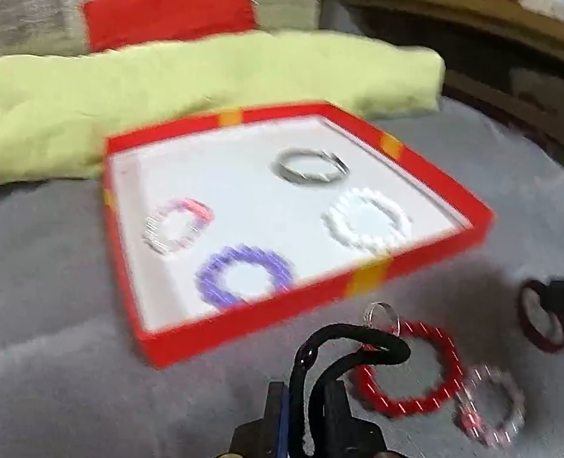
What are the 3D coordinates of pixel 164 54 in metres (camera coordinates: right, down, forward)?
(-0.144, -0.221, 0.402)

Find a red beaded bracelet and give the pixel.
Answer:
[406, 369]

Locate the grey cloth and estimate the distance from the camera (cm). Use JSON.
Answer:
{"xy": [3, 366], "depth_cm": 16.7}

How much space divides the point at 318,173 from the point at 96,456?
0.281 meters

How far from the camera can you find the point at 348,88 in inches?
18.05

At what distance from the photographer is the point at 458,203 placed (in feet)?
0.936

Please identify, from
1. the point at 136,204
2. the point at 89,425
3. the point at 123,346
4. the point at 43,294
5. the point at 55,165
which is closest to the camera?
the point at 89,425

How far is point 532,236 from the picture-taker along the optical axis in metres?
0.290

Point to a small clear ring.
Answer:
(380, 316)

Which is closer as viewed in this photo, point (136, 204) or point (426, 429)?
point (426, 429)

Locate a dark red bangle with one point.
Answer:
(540, 322)

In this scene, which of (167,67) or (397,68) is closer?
(167,67)

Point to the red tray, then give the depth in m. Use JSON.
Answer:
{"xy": [302, 307], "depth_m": 0.203}

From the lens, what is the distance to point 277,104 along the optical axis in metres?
0.430

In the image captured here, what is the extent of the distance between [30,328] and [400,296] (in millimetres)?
243

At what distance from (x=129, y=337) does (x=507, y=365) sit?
0.226m

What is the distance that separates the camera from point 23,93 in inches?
12.66

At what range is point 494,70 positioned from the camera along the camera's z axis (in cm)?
81.2

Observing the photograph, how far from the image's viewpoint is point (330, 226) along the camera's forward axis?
27.2 centimetres

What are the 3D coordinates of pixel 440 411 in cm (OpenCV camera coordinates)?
(8.1, 9.0, 15.6)

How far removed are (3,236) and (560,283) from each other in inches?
17.07

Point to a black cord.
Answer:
[342,352]

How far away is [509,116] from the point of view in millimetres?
768
